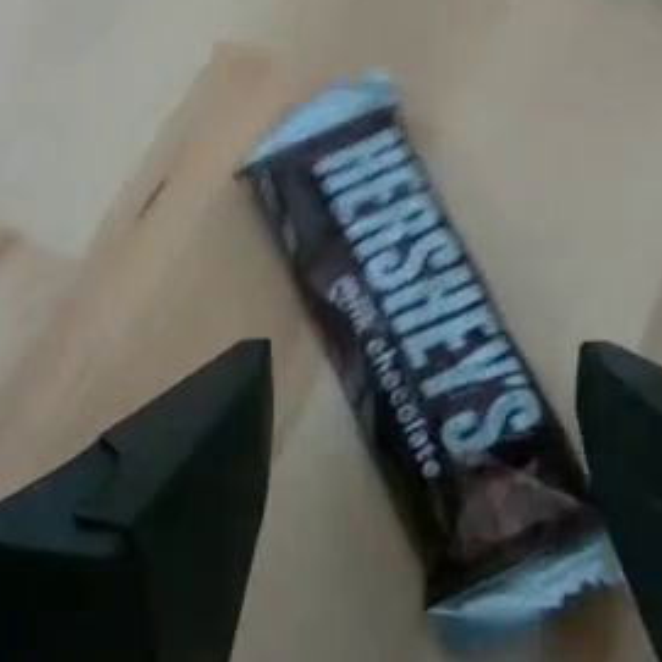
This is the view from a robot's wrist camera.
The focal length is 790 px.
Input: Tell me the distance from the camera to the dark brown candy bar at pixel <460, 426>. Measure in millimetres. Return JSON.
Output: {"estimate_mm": 111}
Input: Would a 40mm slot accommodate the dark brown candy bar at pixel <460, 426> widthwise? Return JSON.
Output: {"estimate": true}
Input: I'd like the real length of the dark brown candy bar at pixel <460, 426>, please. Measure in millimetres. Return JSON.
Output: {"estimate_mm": 83}
